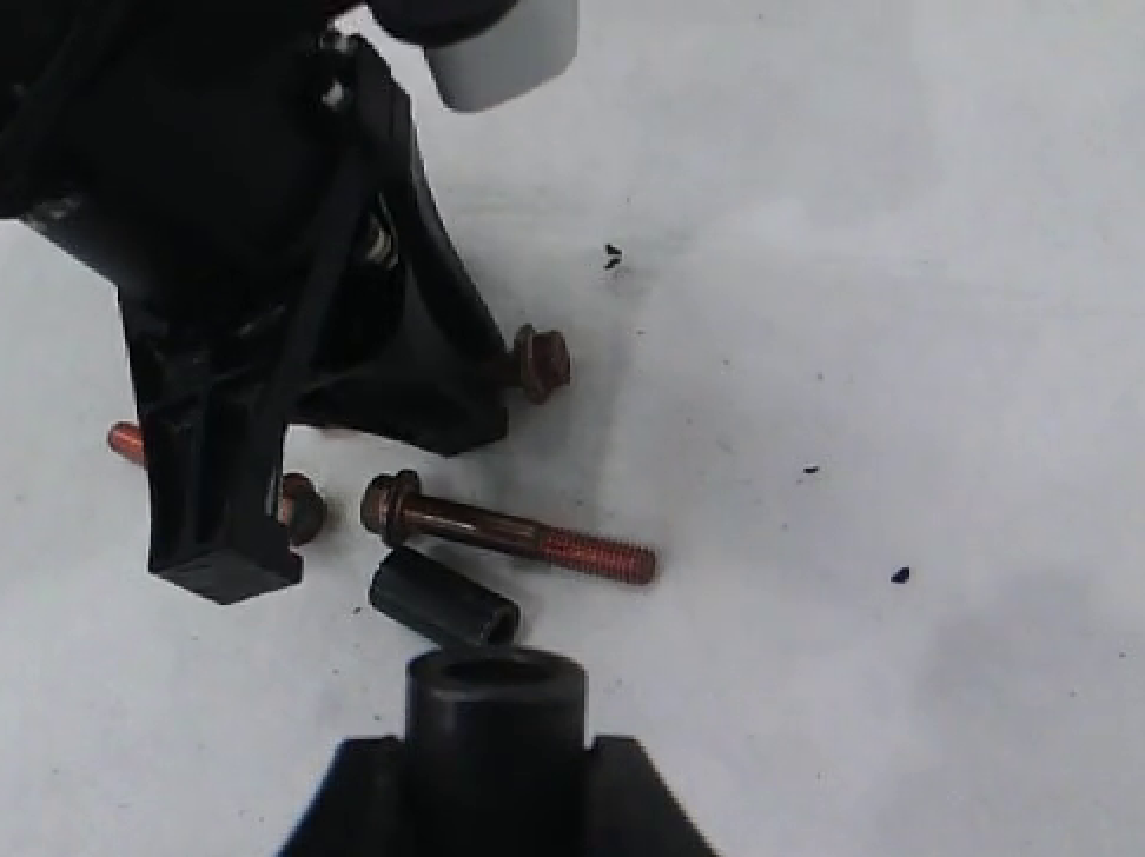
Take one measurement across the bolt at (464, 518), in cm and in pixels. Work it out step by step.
Physical size ≈ 7.2 cm
Opposite edges: (364, 502), (650, 549)
Apparent size = √((650 - 364)² + (549 - 502)²) = 290 px
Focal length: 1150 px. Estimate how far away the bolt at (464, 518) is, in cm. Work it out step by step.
Depth = focal length · physical size / apparent size = 1150 · 7.2 / 290 = 28.6 cm
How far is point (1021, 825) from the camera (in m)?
0.237
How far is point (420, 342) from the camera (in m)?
0.239
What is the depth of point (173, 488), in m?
0.205
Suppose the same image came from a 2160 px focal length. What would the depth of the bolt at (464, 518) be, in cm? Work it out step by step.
Depth = focal length · physical size / apparent size = 2160 · 7.2 / 290 = 53.6 cm
